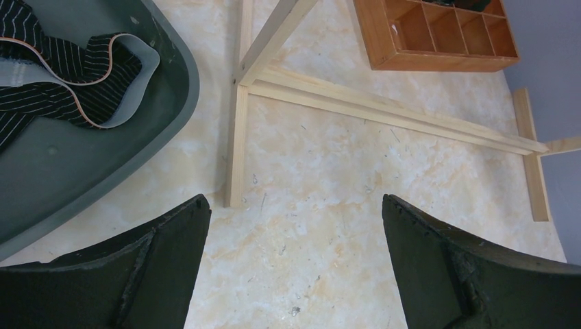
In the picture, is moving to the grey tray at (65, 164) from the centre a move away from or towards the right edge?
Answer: away from
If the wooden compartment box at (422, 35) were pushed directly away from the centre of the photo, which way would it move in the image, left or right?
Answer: right
